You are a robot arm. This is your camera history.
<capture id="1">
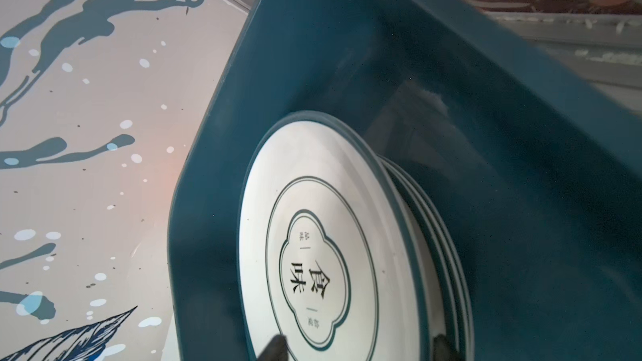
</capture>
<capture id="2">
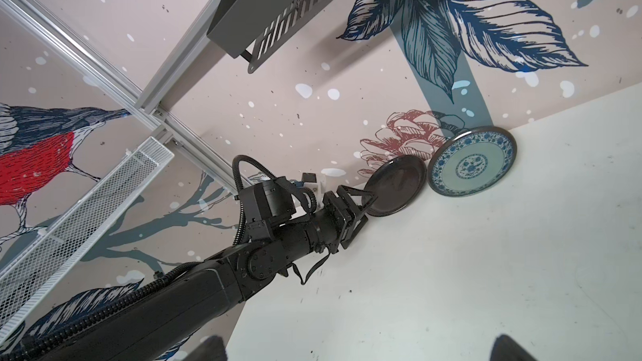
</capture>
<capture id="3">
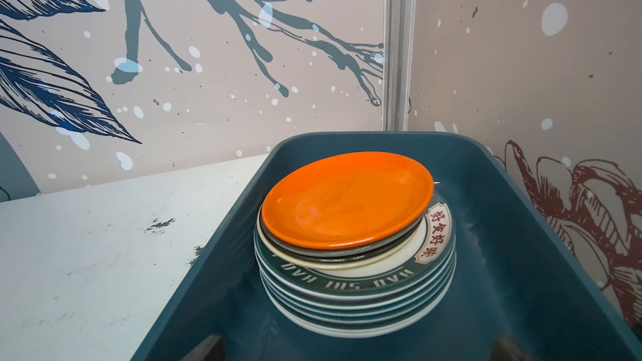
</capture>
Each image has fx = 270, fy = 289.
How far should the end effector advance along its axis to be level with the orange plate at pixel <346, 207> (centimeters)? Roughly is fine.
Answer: approximately 15 centimetres
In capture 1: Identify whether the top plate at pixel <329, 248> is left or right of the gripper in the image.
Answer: left
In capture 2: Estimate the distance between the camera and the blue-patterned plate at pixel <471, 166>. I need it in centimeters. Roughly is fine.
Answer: approximately 47 centimetres
